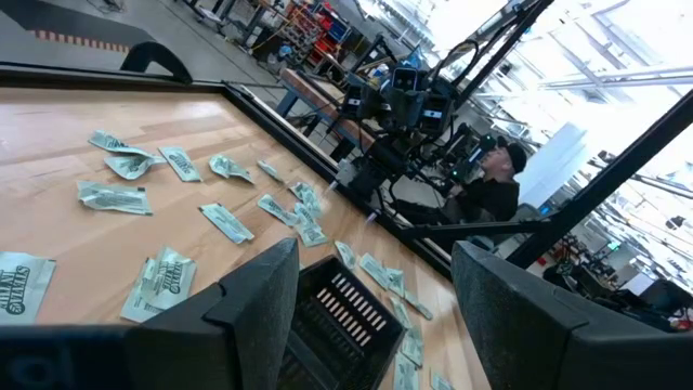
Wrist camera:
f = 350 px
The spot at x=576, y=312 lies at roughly 64 mm from the camera.
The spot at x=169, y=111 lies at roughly 526 mm from the camera.
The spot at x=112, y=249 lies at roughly 275 mm from the camera.
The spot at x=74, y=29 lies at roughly 2237 mm from the camera.
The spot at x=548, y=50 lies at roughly 3496 mm from the camera.
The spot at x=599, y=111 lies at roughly 3491 mm from the camera.
